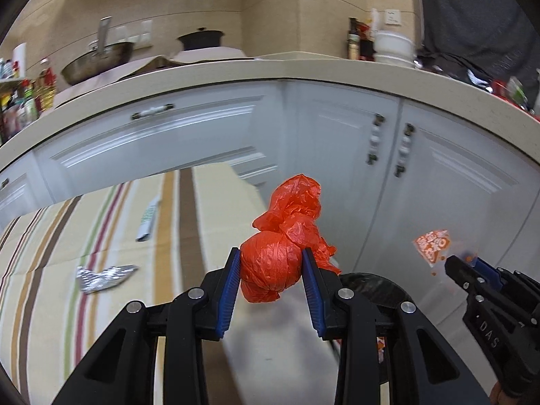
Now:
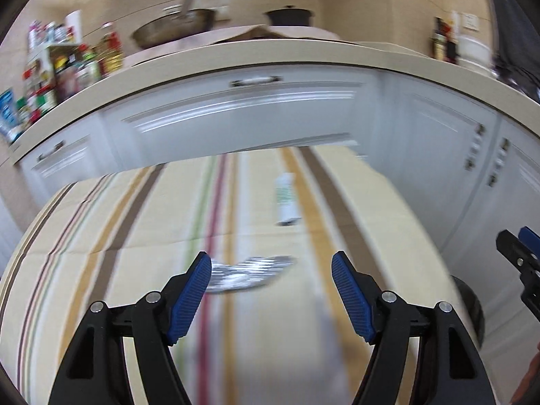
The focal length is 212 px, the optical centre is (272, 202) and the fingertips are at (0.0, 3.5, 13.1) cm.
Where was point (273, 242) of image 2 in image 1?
[130, 255]
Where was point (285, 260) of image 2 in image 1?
[129, 268]
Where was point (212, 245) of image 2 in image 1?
[93, 260]
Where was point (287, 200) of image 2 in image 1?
[146, 219]
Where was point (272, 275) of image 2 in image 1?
[117, 279]
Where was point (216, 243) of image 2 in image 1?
[96, 258]
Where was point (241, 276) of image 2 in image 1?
[99, 280]
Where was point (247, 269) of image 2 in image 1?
[104, 274]
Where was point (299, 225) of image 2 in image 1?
[152, 240]
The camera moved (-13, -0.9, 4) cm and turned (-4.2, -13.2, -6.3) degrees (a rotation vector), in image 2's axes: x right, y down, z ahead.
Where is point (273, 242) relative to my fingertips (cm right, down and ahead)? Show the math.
In image 1: (130, 255)
Lens distortion: too large to triangulate
Estimated depth ≈ 21.3 cm
Right of the camera = (x - centre x) * depth / focal length = (273 - 272) * 21.3 / 212 = 0.1 cm
Down from the camera = (y - centre y) * depth / focal length = (242 - 202) * 21.3 / 212 = 4.0 cm
Offset = (right, down, depth) - fingertips = (0.1, 4.0, 21.3) - (0.0, 3.5, 13.1) = (0.1, 0.5, 8.2) cm
Would the fingertips close on that exact spot? no
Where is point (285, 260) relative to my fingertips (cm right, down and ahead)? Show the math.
In image 1: (129, 268)
Lens distortion: too large to triangulate
Estimated depth ≈ 18.8 cm
Right of the camera ≈ 1.2 cm
Down from the camera ≈ 5.3 cm
Offset = (right, down, depth) - fingertips = (1.2, 5.3, 18.8) - (0.0, 3.5, 13.1) = (1.2, 1.8, 5.7) cm
Would the fingertips close on that exact spot? no
